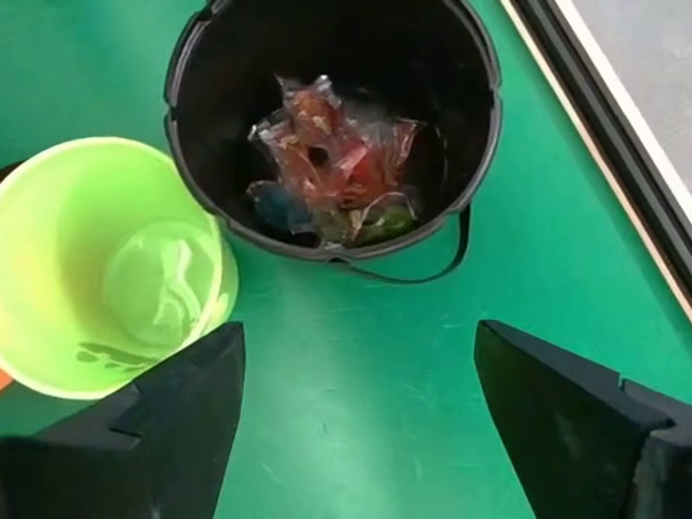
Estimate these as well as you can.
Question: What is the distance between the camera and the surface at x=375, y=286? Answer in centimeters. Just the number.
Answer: 36.4

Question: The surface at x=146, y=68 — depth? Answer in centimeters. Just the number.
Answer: 39.3

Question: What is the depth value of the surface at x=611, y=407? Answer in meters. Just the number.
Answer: 0.067

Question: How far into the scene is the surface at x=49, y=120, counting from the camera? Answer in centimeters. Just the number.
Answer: 38.6

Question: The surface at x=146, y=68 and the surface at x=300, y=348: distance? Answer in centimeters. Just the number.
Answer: 27.1

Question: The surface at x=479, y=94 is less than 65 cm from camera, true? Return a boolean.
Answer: true

